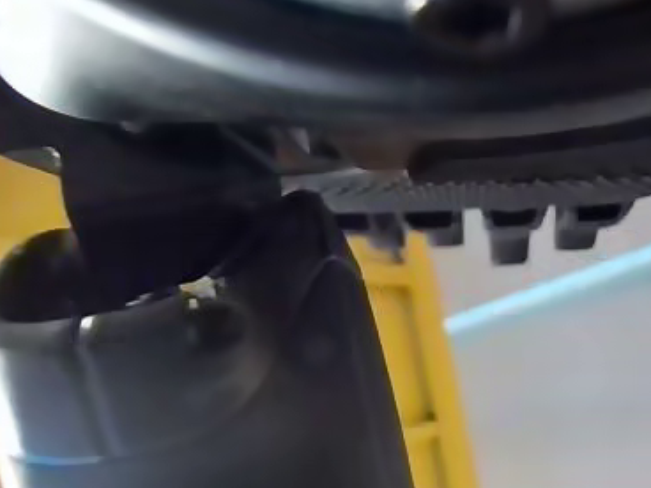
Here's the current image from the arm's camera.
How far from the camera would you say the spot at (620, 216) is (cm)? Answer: 8.2
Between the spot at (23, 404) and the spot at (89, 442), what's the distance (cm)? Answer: 0.9
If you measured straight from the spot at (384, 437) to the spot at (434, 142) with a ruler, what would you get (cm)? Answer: 4.6
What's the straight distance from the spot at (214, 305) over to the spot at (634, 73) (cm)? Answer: 5.4
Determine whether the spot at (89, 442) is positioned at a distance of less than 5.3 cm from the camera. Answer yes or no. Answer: No.
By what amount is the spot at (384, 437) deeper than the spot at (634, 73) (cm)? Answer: 2.6
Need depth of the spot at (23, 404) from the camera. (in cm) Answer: 7.3
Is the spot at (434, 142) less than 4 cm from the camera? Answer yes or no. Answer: No.
